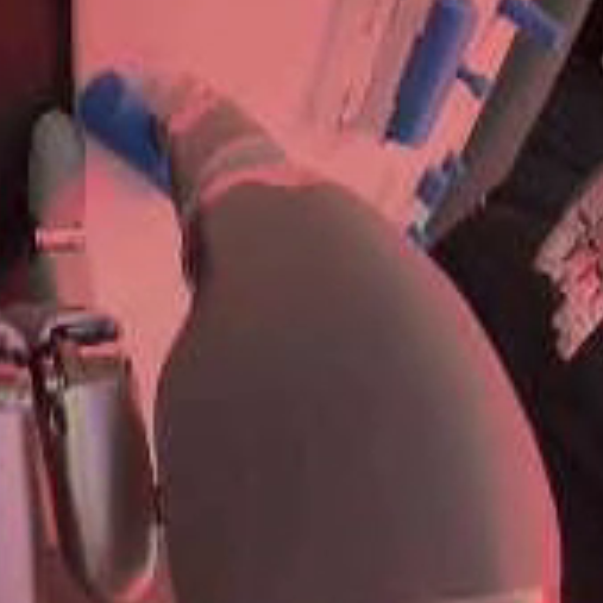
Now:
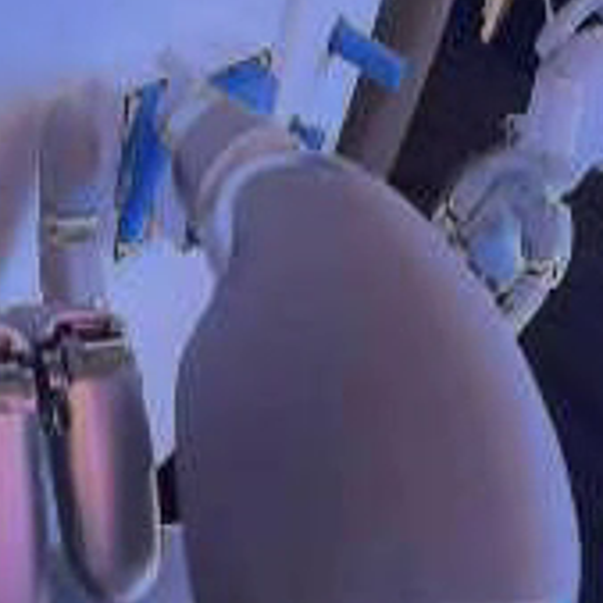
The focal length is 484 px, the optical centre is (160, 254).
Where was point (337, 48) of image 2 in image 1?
[504, 8]
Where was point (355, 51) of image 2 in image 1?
[516, 12]
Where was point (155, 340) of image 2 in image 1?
hidden
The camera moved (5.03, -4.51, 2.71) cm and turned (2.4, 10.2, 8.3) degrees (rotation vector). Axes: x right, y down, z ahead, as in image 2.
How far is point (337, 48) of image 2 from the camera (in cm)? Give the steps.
Same point in image 1: (504, 8)
Lens distortion: too large to triangulate
Estimated depth ≈ 25.4 cm
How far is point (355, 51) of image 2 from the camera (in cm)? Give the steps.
Same point in image 1: (516, 12)
Lens distortion: too large to triangulate
Estimated depth ≈ 24.6 cm
